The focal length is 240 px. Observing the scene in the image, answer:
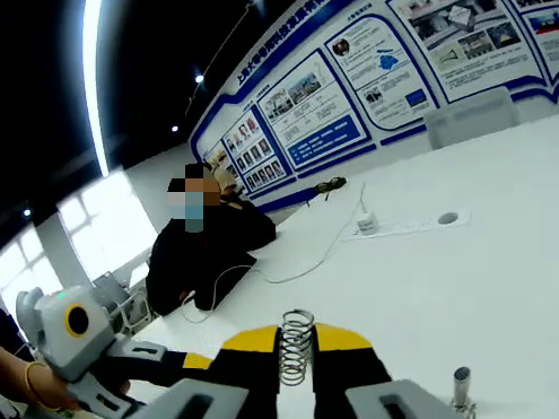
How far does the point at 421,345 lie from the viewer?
0.578ft

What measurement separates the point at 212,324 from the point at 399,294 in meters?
0.374

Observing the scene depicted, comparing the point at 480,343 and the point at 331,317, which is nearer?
the point at 480,343

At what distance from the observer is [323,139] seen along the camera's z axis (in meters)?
2.546

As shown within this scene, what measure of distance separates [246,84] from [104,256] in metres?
3.908

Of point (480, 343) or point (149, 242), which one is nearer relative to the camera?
point (480, 343)

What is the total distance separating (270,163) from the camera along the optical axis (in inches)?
132.57

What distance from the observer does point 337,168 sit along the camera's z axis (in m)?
2.640

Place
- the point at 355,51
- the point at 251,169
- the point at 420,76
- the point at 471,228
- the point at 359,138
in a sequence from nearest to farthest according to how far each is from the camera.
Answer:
1. the point at 471,228
2. the point at 420,76
3. the point at 355,51
4. the point at 359,138
5. the point at 251,169

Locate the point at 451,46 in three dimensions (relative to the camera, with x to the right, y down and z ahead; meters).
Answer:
(1.297, -1.292, 1.148)

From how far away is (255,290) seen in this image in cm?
51.0

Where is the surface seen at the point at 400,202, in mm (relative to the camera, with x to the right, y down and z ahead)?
(298, -18, 535)

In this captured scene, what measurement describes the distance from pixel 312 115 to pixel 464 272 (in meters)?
2.523

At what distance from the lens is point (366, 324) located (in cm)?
25.1

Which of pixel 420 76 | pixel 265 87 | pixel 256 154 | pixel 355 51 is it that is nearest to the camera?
pixel 420 76

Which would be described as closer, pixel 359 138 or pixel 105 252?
pixel 359 138

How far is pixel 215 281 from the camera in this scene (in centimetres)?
57.3

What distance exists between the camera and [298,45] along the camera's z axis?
6.839 ft

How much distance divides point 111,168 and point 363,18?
15.751ft

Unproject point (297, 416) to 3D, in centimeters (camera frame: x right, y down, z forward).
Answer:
(1.3, 20.5, 16.9)

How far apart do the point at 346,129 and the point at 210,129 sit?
2.639 metres

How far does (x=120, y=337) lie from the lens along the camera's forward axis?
0.171 metres

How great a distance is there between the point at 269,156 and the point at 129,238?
3.123 m
